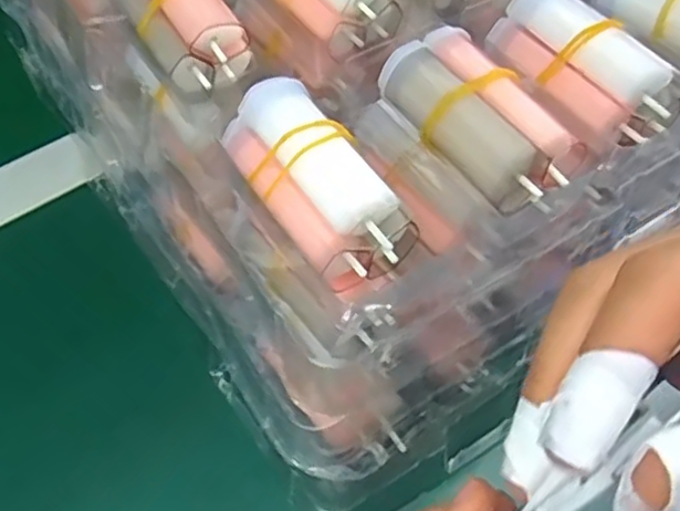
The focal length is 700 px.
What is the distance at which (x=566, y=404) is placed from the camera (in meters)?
0.147

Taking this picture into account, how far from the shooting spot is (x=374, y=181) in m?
0.204

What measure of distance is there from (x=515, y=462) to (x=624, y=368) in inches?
1.34

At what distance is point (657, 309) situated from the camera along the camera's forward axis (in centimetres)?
14.8

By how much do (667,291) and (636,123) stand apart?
10.6cm

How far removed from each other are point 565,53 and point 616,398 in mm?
139

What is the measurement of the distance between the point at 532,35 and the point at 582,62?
0.076ft

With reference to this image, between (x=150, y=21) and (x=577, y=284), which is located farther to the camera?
(x=150, y=21)

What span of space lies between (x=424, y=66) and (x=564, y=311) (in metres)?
0.101

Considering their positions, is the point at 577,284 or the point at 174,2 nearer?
the point at 577,284

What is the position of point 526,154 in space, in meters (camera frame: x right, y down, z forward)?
(0.056, -0.031, 0.213)

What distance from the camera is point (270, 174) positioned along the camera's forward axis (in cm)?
21.6

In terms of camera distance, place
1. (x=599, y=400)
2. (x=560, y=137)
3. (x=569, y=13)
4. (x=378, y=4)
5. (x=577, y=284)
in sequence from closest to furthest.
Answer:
(x=599, y=400) → (x=577, y=284) → (x=560, y=137) → (x=569, y=13) → (x=378, y=4)

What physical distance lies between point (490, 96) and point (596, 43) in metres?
0.043

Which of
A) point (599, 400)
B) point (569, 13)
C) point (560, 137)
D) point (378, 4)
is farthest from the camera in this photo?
point (378, 4)

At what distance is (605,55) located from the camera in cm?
23.3

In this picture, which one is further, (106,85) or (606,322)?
(106,85)

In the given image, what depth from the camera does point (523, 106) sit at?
222 millimetres

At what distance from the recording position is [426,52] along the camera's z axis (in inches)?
9.18

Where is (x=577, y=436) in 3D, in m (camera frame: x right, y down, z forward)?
(0.048, 0.036, 0.145)

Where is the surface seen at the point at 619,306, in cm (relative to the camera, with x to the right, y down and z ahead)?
(6.0, 1.1, 15.3)

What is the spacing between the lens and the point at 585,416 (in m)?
0.145

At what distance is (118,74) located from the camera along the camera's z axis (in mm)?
257
